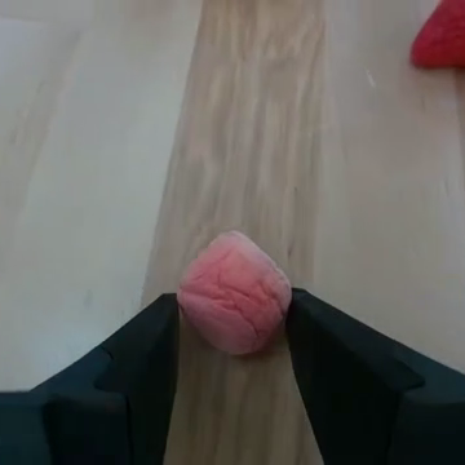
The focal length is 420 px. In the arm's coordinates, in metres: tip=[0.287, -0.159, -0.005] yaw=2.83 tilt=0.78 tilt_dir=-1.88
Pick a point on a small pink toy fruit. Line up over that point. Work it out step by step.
Small pink toy fruit: at (234, 291)
Going straight down, the gripper lands at: (230, 310)
Error right in the image ≈ 0.000 m
Error up in the image ≈ 0.002 m
Image right, in the arm's axes = (cos(yaw), sin(yaw)) = (cos(2.83), sin(2.83)) = (-0.952, 0.307)
Image up, in the arm's axes = (-sin(yaw), cos(yaw)) = (-0.307, -0.952)
Move = error right × image right + error up × image up = 0.000 × (-0.952, 0.307) + 0.002 × (-0.307, -0.952) = (-0.001, -0.002) m
New position = tip + move = (0.287, -0.159) + (-0.001, -0.002) = (0.286, -0.161) m
Length of the move = √((-0.001)² + (-0.002)²) = 0.002 m
Lined up already (within 0.02 m)? 0.002 < 0.02, so yes
